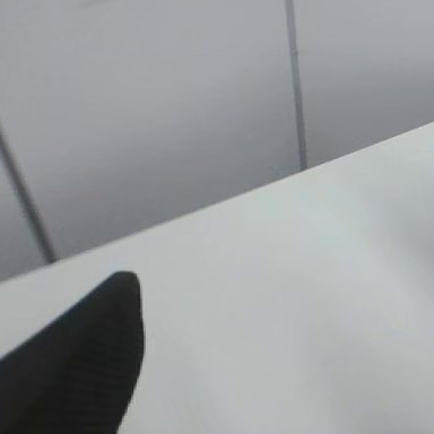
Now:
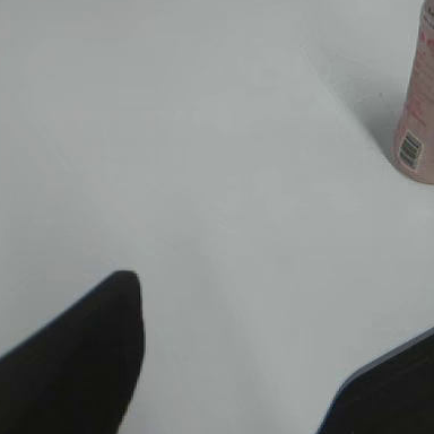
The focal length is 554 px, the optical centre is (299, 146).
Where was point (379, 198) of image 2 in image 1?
out of view
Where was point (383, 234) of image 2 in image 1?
out of view
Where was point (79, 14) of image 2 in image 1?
[12, 327]
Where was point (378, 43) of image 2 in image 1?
[396, 345]
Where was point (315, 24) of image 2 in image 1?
[313, 318]
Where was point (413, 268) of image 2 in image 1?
out of view
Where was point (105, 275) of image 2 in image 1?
out of view
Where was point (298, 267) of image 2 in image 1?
out of view
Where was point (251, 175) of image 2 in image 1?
out of view
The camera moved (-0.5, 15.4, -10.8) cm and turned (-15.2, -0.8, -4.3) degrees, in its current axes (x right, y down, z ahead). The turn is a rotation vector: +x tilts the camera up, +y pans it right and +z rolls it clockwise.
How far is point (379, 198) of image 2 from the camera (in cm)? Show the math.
In image 1: out of view, so can't triangulate
Depth ≈ 45.9 cm
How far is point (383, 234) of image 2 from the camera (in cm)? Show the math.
In image 1: out of view, so can't triangulate
Depth ≈ 43.6 cm
